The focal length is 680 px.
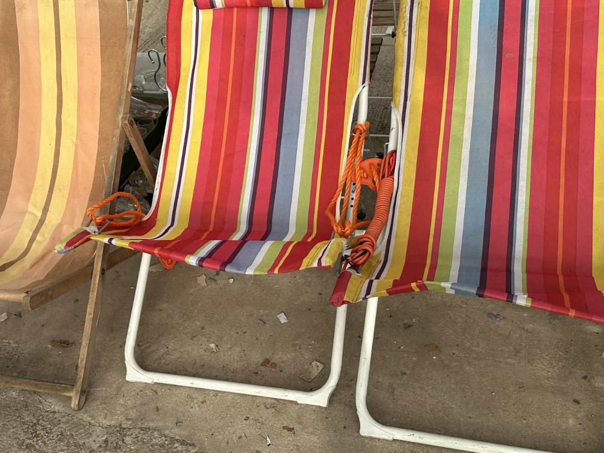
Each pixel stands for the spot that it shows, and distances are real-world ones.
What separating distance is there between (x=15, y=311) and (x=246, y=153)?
44.0 inches

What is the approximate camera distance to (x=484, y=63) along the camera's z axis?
2218 mm

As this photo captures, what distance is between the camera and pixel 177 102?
2444 mm

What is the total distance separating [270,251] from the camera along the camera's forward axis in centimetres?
200

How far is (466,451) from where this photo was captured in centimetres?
197

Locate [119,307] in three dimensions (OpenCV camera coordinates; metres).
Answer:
(-0.70, 0.31, 2.57)

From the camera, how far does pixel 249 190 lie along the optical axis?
2303 millimetres

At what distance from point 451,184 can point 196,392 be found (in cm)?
106

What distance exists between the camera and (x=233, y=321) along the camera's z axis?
248 cm

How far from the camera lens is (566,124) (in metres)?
2.14

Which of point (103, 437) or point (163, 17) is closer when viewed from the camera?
point (103, 437)

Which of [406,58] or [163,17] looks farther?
[163,17]

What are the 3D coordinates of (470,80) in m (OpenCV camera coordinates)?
(0.54, -0.46, 2.22)

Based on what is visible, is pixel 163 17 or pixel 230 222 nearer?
pixel 230 222

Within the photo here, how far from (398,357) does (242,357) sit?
526 millimetres

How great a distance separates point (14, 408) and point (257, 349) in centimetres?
83

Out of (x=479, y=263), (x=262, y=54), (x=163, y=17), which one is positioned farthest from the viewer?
(x=163, y=17)

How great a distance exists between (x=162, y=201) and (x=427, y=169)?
90 cm

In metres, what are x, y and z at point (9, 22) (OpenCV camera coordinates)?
(-1.08, -0.75, 2.50)

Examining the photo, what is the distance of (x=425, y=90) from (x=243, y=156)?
25.2 inches

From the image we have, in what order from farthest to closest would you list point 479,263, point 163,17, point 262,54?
point 163,17 → point 262,54 → point 479,263

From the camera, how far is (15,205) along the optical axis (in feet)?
8.03

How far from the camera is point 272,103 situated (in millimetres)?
2366
